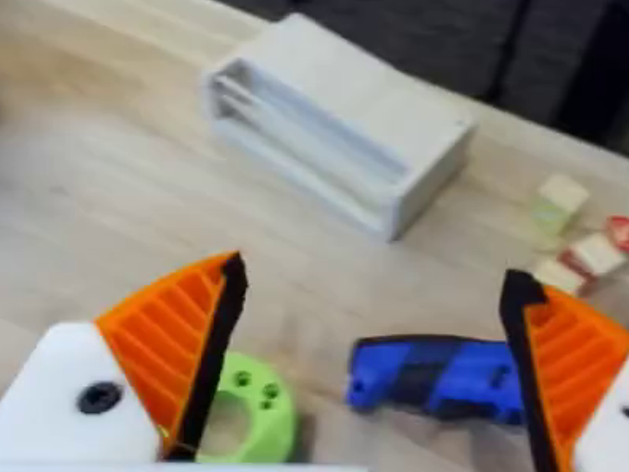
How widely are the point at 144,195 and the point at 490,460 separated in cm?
30.7

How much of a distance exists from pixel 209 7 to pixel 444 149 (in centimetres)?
30.5

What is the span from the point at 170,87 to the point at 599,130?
1.289m

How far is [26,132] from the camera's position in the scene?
1.581 feet

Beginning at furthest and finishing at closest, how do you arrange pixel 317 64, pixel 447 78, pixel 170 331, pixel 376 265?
pixel 447 78 → pixel 317 64 → pixel 376 265 → pixel 170 331

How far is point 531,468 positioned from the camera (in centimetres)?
34.1

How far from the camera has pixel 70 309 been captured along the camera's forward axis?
1.301 feet

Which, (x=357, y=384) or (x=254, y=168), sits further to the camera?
(x=254, y=168)

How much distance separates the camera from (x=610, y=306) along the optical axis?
40.6cm

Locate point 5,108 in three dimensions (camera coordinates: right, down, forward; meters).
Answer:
(-0.251, -0.104, 0.495)

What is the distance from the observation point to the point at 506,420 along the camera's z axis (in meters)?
0.336

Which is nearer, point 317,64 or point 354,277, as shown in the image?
point 354,277

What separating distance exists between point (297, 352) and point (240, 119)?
0.209 metres

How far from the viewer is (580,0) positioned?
219.6cm

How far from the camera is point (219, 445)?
34.5 centimetres

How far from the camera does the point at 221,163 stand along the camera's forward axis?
472 millimetres

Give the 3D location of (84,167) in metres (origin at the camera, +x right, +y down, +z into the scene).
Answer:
(-0.177, -0.053, 0.464)

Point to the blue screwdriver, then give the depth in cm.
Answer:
(436, 376), 33.5 cm
